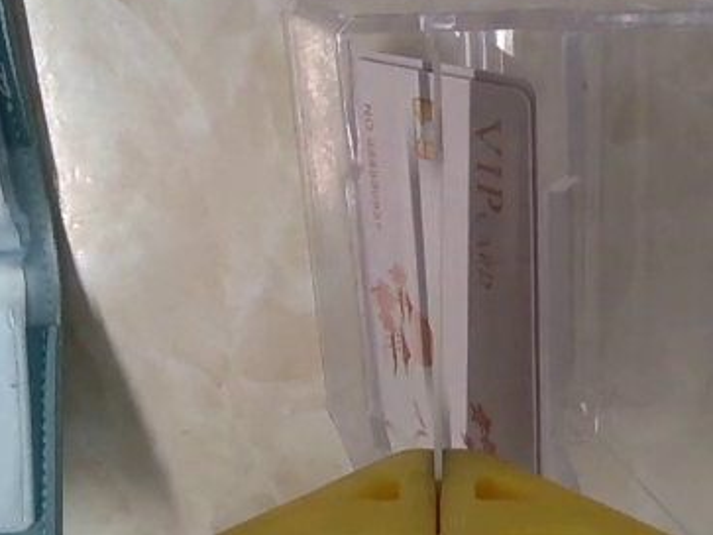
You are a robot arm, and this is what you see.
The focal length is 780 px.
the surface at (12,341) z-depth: 7.2in
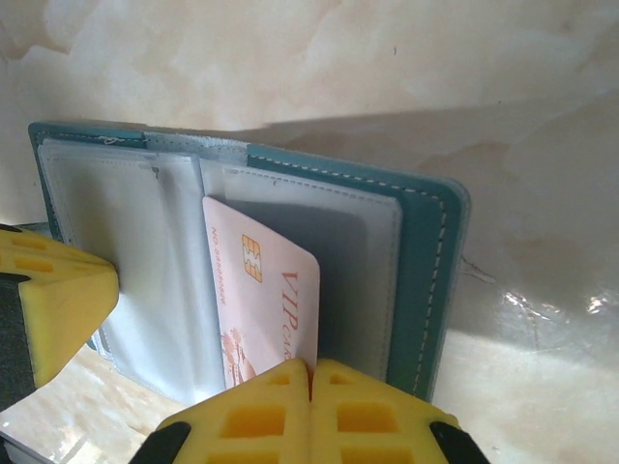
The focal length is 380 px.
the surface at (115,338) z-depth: 6.2in
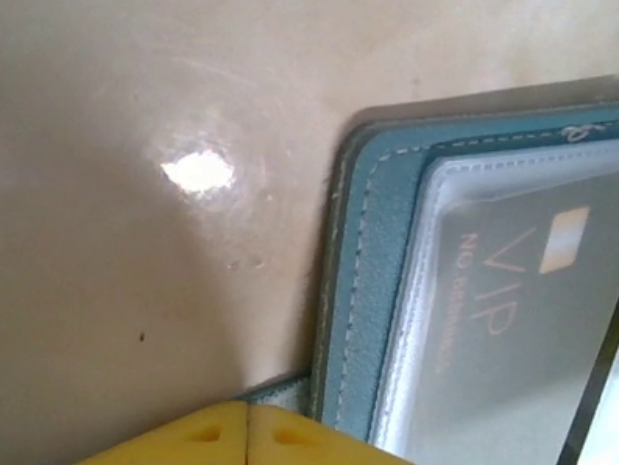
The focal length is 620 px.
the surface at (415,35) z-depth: 3.0in
